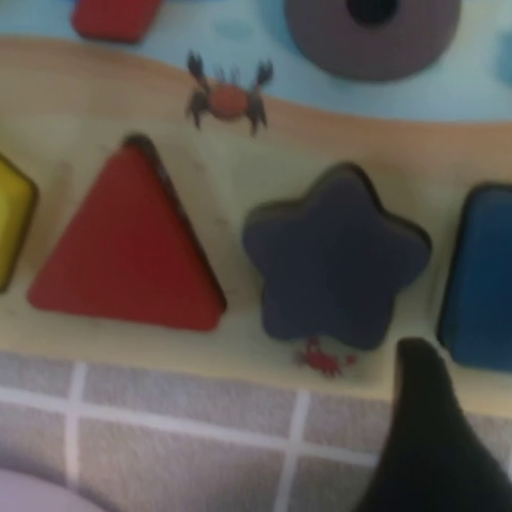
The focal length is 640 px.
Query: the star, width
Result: 3.3 cm
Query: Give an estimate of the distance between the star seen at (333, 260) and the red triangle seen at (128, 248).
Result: 3.8 cm
